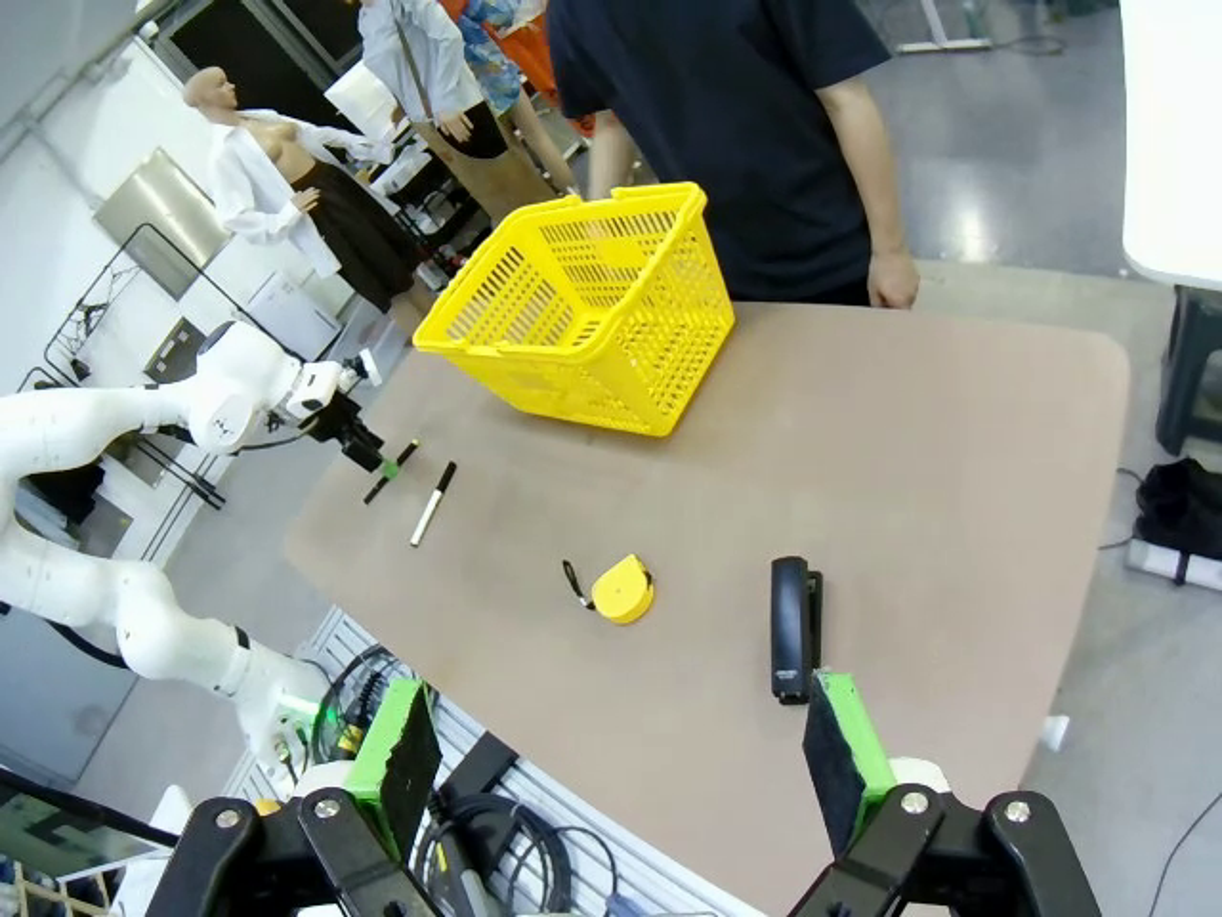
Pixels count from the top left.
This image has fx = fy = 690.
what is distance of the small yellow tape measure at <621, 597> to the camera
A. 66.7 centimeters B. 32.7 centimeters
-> A.
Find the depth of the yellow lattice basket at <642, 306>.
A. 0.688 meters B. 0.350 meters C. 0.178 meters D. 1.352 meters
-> A.
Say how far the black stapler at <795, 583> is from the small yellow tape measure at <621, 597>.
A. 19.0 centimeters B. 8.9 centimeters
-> A.
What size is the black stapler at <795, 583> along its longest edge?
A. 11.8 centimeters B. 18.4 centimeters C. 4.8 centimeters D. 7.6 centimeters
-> A.
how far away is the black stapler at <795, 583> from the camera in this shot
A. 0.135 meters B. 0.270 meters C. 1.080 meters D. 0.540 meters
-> D.
